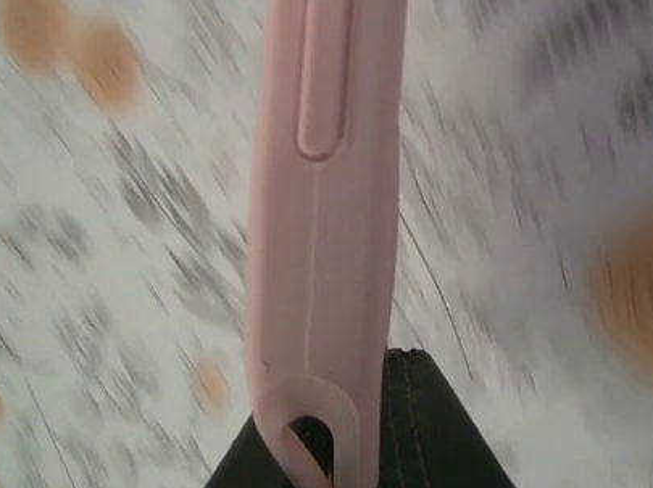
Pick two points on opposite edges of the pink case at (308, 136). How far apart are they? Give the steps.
Physical span: about 1.3 cm
Edge pixels: (256, 133), (398, 142)
Span in the image = sqrt((398 - 256)^2 + (142 - 133)^2) = 142 px
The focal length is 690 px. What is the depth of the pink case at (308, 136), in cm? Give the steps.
Distance = focal length * physical span / span in the image = 690 * 1.3 / 142 = 6.3 cm
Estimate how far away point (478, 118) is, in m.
0.155
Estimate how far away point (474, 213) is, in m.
0.159
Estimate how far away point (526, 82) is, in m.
0.148
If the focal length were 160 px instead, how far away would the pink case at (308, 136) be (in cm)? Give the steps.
Distance = focal length * physical span / span in the image = 160 * 1.3 / 142 = 1.5 cm
